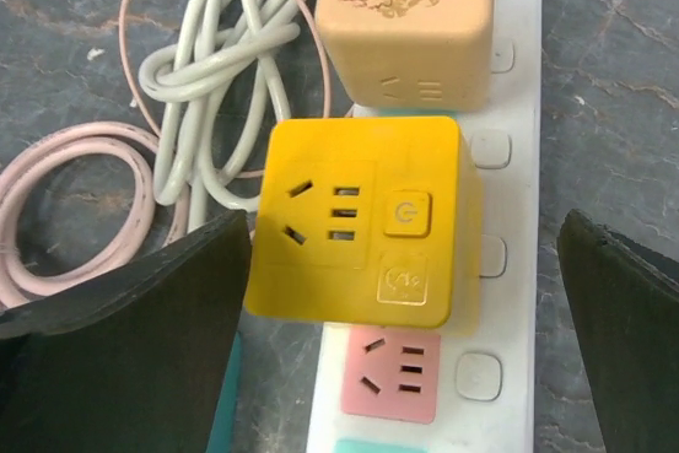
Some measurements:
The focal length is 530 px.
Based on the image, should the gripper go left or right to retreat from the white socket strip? left
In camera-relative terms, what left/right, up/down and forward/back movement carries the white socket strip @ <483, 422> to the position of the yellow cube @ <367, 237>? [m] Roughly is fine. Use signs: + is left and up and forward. (0.04, 0.07, -0.03)
